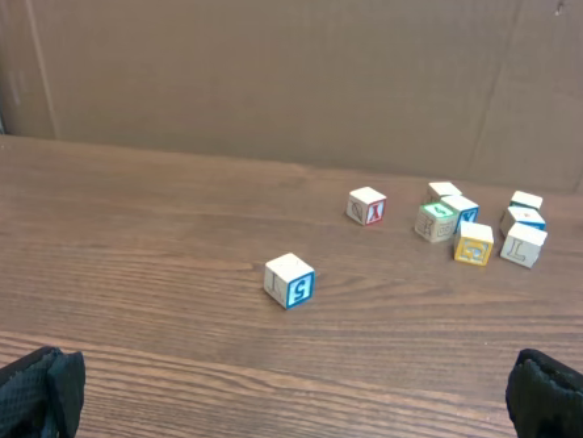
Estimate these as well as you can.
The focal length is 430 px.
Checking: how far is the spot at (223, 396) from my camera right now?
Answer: 11.0 inches
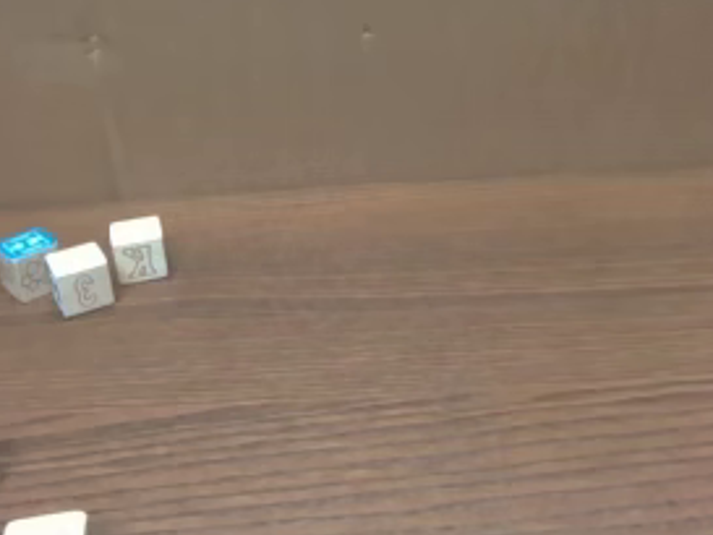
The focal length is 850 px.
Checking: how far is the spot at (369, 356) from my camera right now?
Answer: 17.5 inches
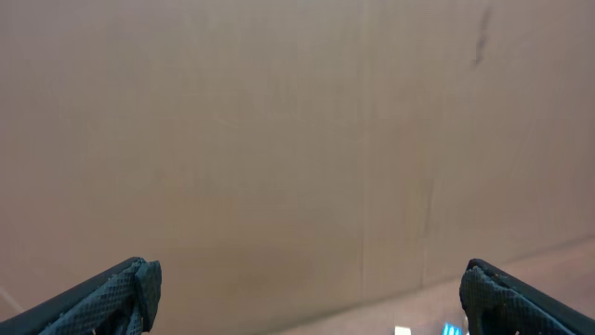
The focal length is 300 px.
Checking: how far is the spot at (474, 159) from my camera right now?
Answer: 21.8 inches
